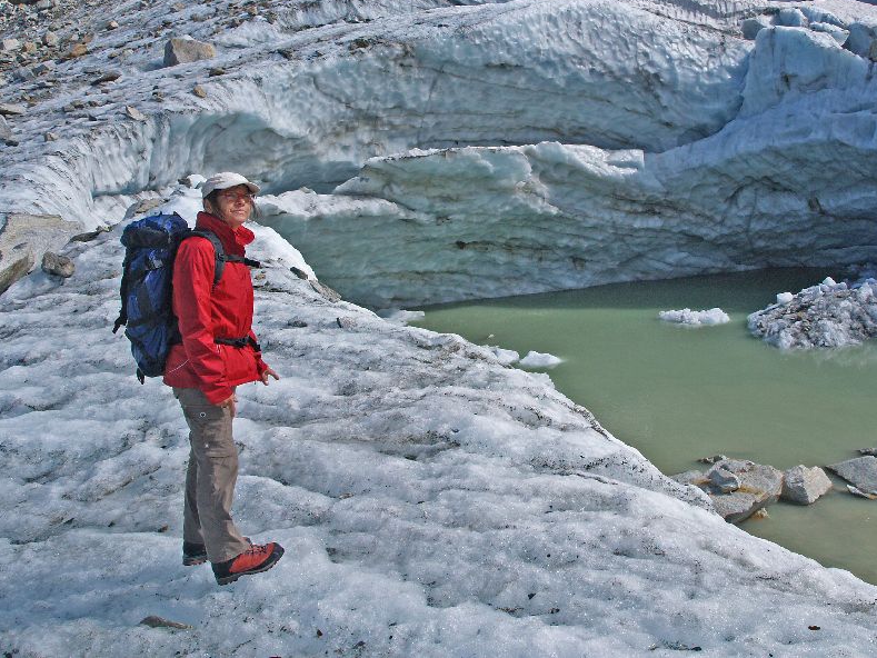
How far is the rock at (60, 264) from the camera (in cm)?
653.1
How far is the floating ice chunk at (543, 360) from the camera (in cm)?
827.3
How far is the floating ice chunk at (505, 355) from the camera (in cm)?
839.8
